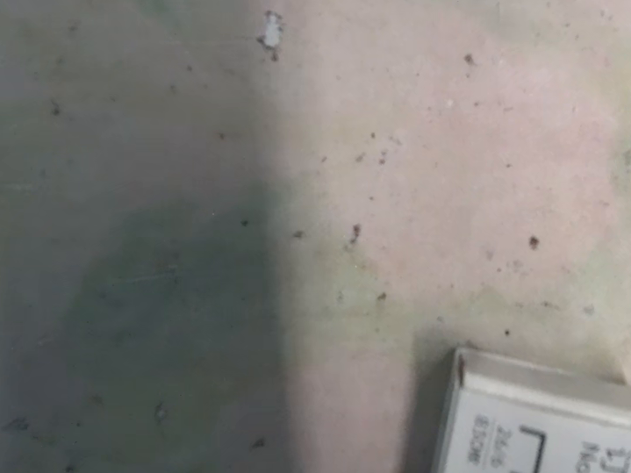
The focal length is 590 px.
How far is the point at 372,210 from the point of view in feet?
0.32

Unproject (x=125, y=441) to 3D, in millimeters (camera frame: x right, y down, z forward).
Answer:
(-29, 32, 115)

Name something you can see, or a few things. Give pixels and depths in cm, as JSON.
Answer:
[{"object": "floral table mat", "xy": [570, 30], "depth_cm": 8.4}]

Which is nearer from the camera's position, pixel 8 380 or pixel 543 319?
pixel 543 319

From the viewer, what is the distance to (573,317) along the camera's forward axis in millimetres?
91

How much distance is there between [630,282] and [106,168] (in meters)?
0.09

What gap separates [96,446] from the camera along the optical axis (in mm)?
116

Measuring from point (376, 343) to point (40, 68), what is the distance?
0.07 metres

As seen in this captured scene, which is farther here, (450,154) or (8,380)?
(8,380)

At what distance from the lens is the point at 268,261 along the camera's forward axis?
0.10m

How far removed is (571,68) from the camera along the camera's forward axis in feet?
0.28

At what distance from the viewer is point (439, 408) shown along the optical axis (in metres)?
0.10

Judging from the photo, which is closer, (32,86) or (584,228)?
(584,228)

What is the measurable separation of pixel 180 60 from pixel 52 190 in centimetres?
2.9

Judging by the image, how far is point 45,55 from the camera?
0.354 feet

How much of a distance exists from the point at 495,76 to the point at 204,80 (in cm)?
4.6

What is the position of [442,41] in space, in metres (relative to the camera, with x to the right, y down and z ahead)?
(0.020, -0.029, 0.090)

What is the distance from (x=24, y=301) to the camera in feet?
0.38
